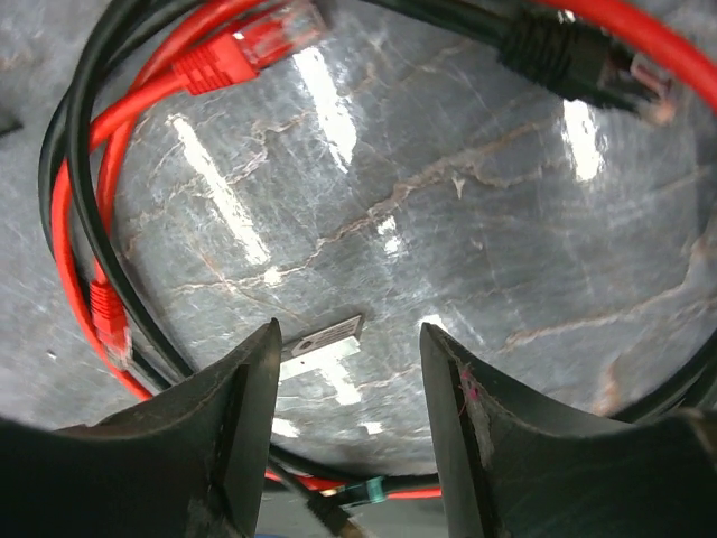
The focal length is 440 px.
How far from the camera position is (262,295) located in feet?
0.594

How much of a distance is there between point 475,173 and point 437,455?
81 millimetres

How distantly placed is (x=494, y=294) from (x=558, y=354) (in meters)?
0.036

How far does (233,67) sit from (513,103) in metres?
0.076

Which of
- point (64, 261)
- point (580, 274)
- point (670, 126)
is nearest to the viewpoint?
point (670, 126)

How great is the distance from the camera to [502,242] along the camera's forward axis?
140 millimetres

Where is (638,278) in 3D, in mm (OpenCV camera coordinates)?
(88, 3, 135)

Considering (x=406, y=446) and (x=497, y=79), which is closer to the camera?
(x=497, y=79)

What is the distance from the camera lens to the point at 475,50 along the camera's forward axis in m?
0.111

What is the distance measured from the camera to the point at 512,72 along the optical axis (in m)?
0.111

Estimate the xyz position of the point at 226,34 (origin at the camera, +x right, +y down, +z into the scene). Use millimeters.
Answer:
(-33, -61, 112)

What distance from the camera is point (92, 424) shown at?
294mm

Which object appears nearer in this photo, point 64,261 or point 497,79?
point 497,79

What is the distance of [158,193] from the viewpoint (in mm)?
163

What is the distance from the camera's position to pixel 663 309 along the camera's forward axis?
5.50 inches

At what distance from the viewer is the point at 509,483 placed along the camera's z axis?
64mm

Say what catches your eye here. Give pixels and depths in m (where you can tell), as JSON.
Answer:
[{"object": "thin red cable", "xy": [651, 33]}, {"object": "plug", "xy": [242, 52], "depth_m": 0.115}, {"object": "black cable connector", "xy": [555, 52]}]

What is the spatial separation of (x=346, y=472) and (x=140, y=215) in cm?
17.3
